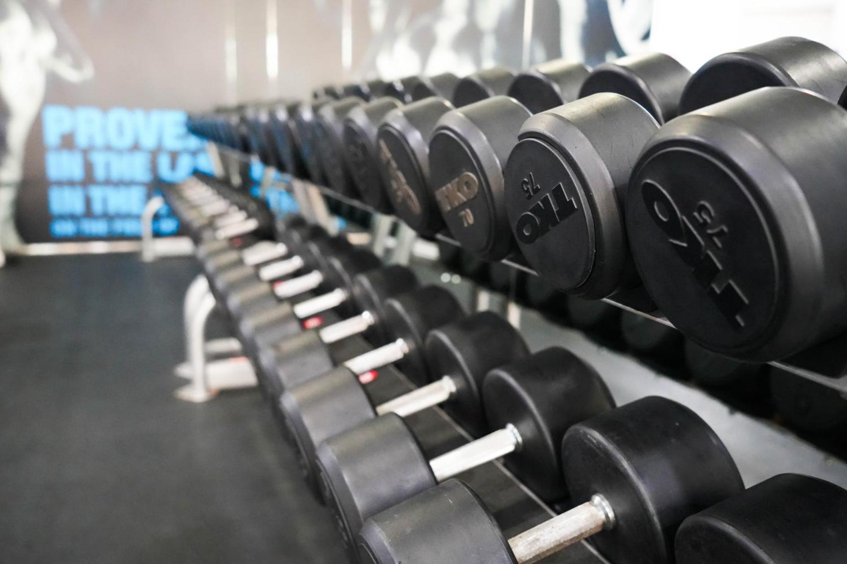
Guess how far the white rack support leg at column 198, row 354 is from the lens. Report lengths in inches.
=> 124.1 in
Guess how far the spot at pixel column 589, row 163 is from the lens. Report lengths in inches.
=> 48.3 in
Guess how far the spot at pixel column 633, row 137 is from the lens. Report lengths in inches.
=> 49.5 in
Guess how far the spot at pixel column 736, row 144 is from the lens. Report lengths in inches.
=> 41.2 in
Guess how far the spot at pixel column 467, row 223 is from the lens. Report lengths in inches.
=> 59.8 in
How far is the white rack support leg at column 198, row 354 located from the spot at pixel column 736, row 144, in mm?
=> 2408 mm
